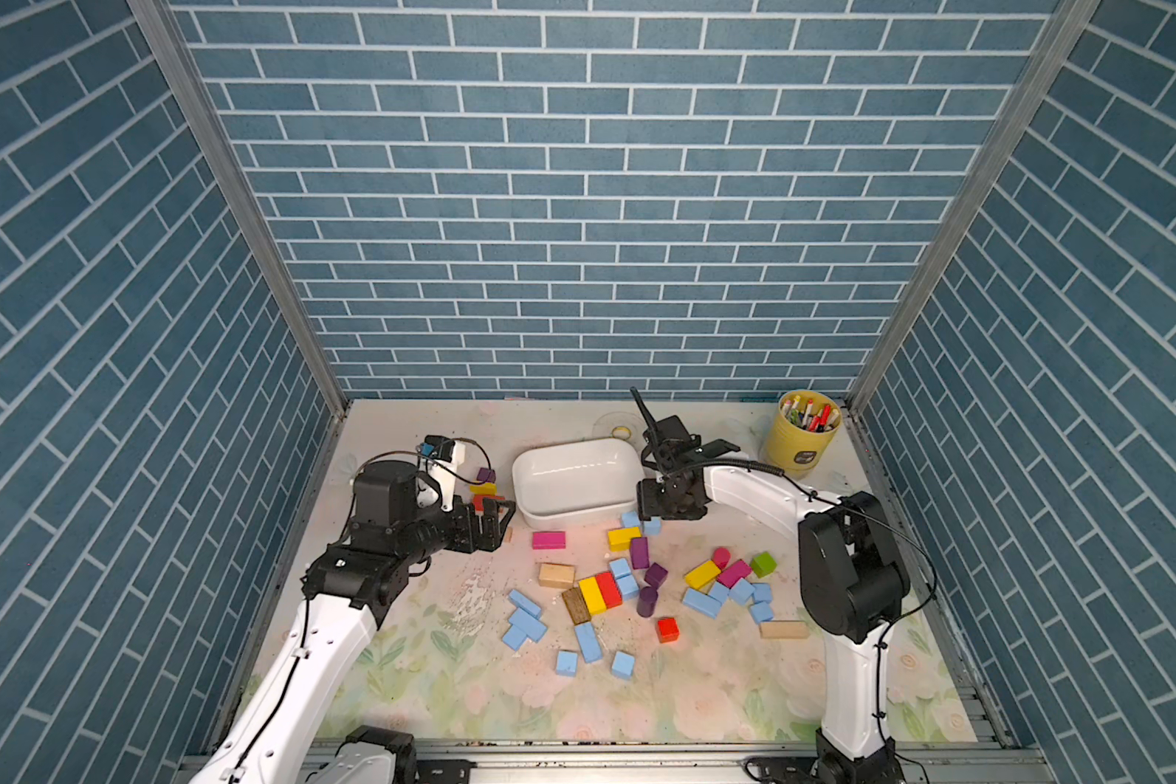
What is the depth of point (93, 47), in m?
0.632
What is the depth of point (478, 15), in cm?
71.9
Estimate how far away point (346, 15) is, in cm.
72.5
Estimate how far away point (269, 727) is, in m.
0.426
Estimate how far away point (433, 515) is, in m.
0.665
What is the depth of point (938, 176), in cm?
89.2
